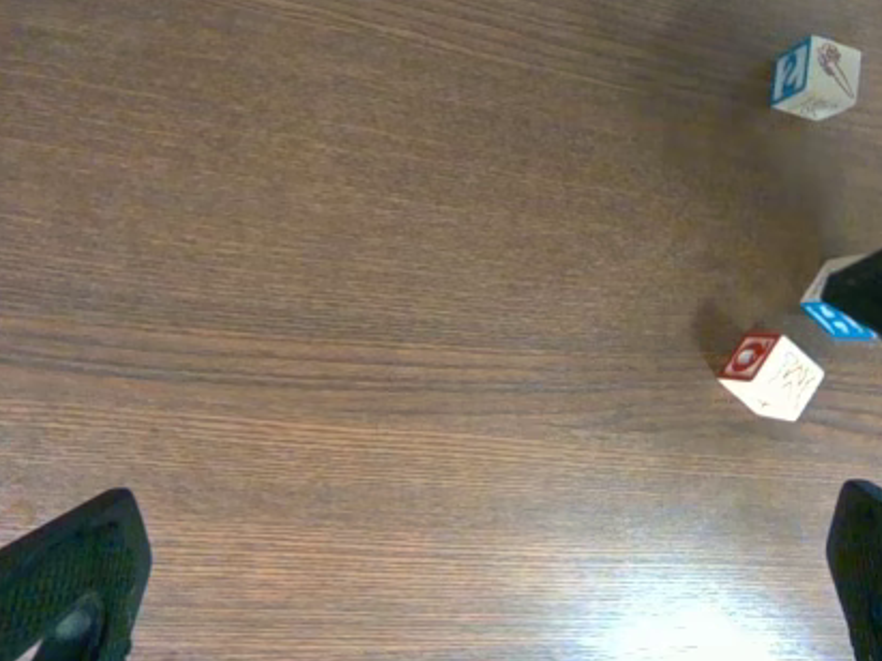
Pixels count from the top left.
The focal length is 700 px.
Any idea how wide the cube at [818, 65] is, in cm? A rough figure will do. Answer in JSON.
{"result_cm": 4}
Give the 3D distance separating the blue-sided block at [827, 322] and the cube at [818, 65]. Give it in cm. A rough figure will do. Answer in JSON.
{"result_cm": 13}
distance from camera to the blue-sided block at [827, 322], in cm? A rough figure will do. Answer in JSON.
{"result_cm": 36}
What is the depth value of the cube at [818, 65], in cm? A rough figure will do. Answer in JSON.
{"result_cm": 35}
